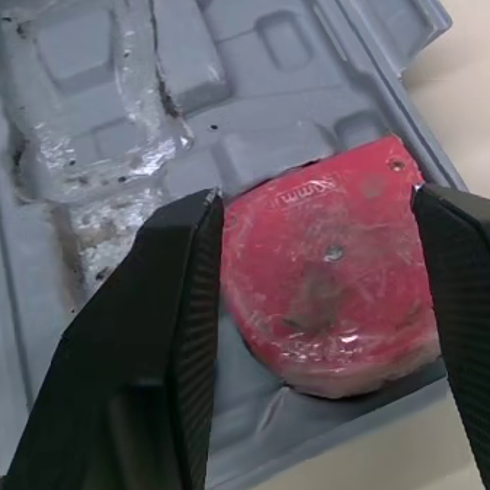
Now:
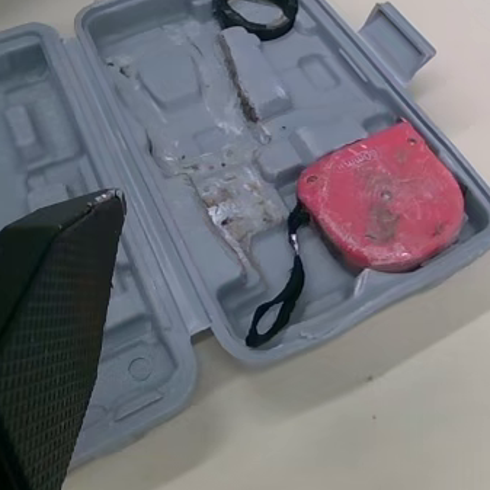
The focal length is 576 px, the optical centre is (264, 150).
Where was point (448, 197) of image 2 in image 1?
hidden
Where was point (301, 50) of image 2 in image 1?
[264, 5]
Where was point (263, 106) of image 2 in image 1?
[185, 96]
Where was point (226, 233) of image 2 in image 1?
hidden
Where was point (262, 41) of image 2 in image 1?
out of view
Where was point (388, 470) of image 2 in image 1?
out of view
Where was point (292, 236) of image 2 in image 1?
hidden
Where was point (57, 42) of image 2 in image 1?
out of view
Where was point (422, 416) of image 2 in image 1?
out of view
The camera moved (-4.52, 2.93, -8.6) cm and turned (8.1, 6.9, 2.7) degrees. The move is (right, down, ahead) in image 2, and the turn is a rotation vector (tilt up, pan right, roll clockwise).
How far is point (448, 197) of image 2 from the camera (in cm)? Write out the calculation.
In image 1: hidden, so can't triangulate
Depth by eye ≈ 22.3 cm
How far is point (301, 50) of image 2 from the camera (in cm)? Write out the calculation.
In image 1: (264, 5)
Lens distortion: small
With the camera's turn undone = (264, 5) rotated by (-8.1, -6.9, -2.7) degrees = (190, 90)
Parallax in x = 190 − 301 = -111 px
Pixels from centre = 190 − 264 = -74 px
Depth = (focal length × move right − pixels from centre × move ahead) / parallax = (576 × (-4.52) − (-74) × (-8.6)) / (-111) = (-2603.52 − 636.4) / (-111) = -3239.92 / (-111) = 29.2 cm
